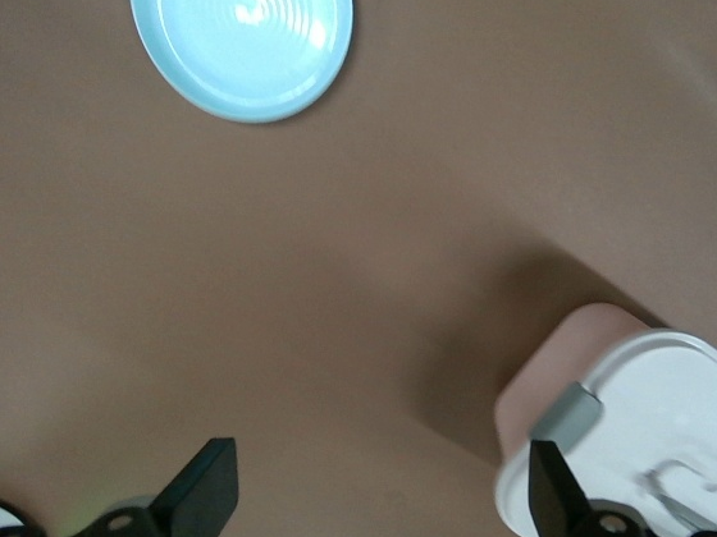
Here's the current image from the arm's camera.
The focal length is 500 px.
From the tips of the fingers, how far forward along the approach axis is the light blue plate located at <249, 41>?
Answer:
11.6 in along the approach axis.
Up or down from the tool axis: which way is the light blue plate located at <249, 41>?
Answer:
It's up.
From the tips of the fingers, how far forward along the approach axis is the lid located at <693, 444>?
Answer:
9.9 in along the approach axis.
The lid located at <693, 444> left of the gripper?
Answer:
No.
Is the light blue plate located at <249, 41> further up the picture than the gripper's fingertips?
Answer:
Yes.
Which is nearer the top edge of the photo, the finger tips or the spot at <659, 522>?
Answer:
The finger tips are nearer the top of the photo than the spot at <659, 522>.
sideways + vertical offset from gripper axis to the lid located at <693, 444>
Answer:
It's 9.9 in right and 4.0 in down in the gripper's frame.
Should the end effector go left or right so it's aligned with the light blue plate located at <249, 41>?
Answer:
I'd say left.
